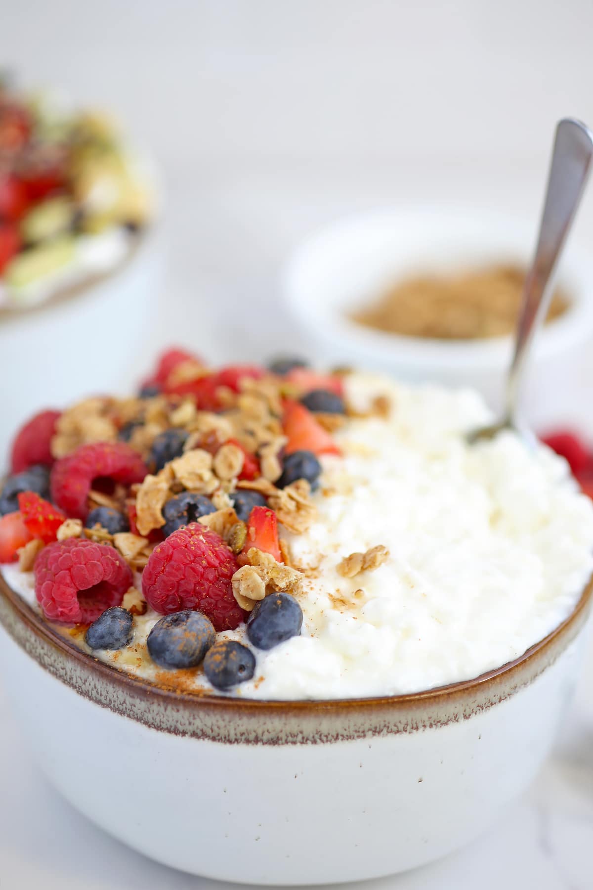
Q: I'd like the distance from the camera to the blueberry located at [181, 639]. Tell me briefly.
A: Approximately 287mm.
Q: Distance of the raspberry located at [193, 577] from the lens? Answer in a sentence.
A: I'd say 299mm.
Q: Please report the distance between the lens and the spot at pixel [242, 426]. Tell me briefly.
A: Estimated at 350mm.
Q: the spot at pixel [531, 520] further than 700mm from cam
A: no
Q: How much is the distance from the blueberry located at [181, 639] to the raspberry located at [193, 577]? Tell me briefly.
A: Best guess: 17mm.
Q: Estimate the distance between the camera and the spot at pixel [262, 696]. Tell me briefly.
A: Looks like 283mm.
